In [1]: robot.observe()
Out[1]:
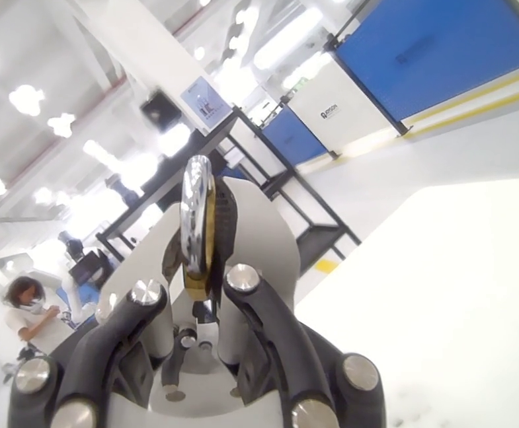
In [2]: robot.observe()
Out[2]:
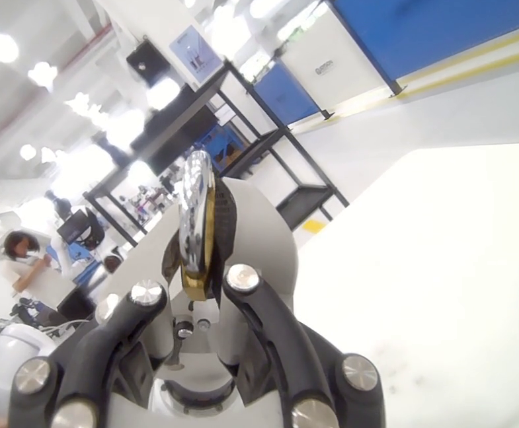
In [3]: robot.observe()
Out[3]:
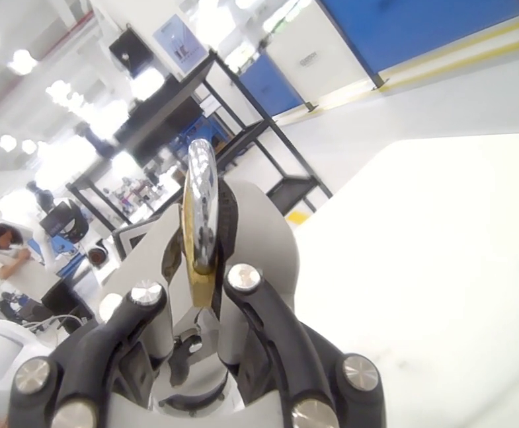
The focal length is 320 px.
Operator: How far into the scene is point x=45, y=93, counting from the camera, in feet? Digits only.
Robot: 15
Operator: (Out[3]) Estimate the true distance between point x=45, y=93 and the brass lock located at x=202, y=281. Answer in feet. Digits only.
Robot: 19
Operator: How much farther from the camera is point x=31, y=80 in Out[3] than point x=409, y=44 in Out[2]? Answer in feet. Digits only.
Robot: 5
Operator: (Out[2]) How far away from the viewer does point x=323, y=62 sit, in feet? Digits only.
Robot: 11
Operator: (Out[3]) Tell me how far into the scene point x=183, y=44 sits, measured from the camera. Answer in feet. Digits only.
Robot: 9
